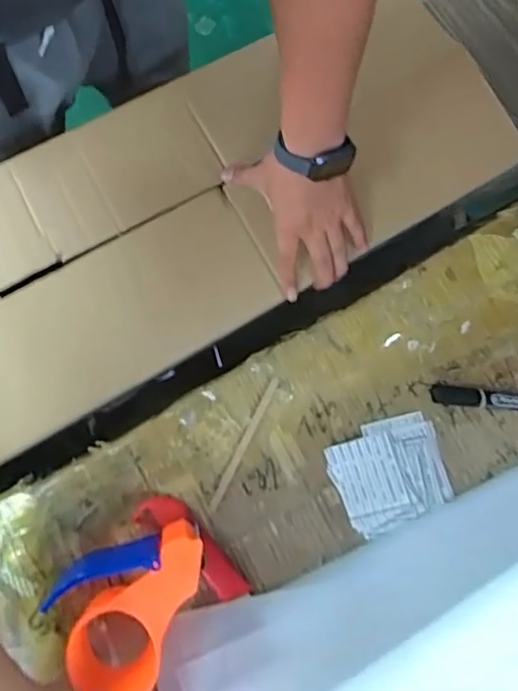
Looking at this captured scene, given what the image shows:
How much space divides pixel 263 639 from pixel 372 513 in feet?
0.524

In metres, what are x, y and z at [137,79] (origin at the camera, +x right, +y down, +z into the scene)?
(-0.168, -0.374, 0.721)

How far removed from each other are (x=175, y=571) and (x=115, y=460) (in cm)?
12.1

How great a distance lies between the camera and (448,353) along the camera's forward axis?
0.691m

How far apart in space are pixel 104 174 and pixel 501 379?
503 mm

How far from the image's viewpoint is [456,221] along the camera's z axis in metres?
1.332

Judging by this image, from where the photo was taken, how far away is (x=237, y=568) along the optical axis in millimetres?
647

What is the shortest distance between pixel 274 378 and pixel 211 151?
273mm

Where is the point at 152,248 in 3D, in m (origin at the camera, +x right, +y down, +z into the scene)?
(-0.127, -0.117, 0.655)

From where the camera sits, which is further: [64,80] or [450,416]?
[450,416]

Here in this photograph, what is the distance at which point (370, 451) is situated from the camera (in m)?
0.670

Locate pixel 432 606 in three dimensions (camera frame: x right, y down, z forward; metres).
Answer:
(0.157, 0.235, 0.665)

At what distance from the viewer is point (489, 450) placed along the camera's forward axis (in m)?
0.690

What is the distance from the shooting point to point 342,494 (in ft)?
2.192

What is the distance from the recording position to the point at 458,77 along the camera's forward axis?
2.304 ft

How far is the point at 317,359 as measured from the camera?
0.665 m

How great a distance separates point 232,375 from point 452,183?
358mm

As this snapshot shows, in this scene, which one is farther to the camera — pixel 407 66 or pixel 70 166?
pixel 407 66

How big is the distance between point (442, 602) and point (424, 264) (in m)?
0.335

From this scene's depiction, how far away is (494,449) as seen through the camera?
0.692 meters

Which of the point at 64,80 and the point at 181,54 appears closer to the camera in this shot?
the point at 64,80
